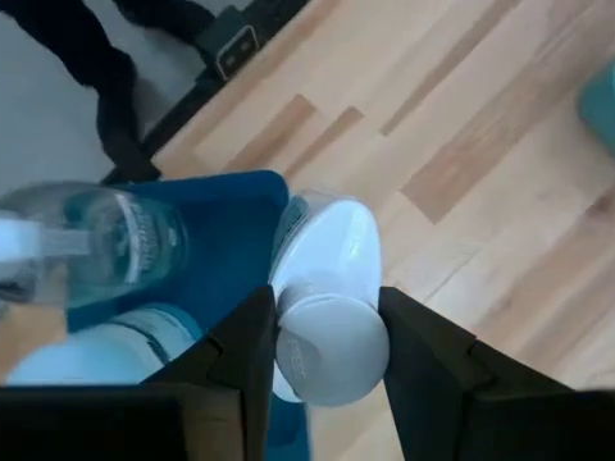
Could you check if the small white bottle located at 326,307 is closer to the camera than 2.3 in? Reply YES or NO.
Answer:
NO
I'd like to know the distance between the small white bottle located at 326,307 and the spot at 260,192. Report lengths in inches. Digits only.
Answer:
11.3
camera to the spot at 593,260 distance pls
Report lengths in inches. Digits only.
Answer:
15.4
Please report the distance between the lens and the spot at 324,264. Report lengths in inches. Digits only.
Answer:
4.3
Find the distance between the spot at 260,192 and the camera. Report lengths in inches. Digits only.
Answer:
14.6
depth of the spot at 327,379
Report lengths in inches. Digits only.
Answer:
3.6
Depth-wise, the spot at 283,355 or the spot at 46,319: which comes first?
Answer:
spot at 283,355
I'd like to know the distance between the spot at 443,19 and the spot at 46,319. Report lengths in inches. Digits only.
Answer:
18.6
